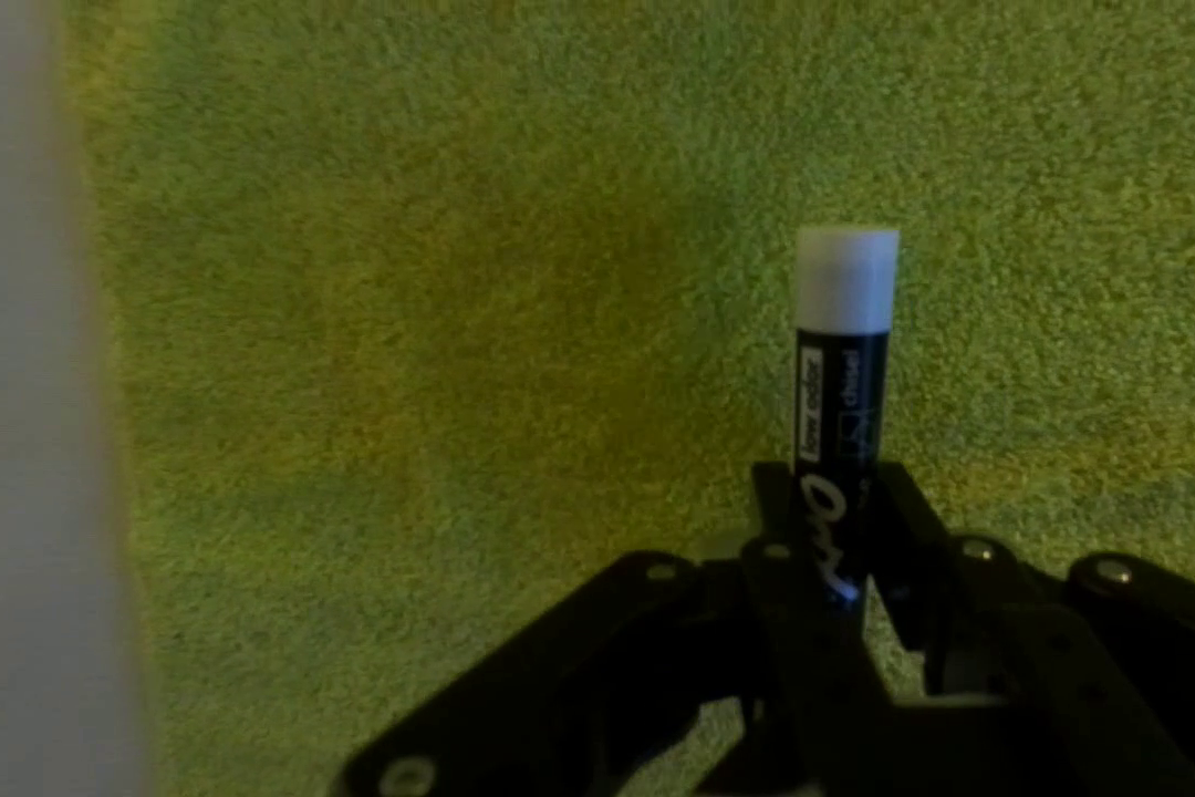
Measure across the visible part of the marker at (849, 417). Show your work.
Real span: about 1.6 cm
Opposite edges: (795, 412), (881, 420)
Apparent span = sqrt((881 - 795)^2 + (420 - 412)^2) = 86 px
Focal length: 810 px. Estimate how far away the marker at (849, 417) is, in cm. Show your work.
Distance from the camera = focal length * real span / apparent span = 810 * 1.6 / 86 = 15.1 cm
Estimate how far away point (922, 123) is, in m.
0.167
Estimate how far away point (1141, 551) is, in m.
0.182
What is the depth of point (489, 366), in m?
0.198
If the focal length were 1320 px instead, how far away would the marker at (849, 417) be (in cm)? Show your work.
Distance from the camera = focal length * real span / apparent span = 1320 * 1.6 / 86 = 24.6 cm
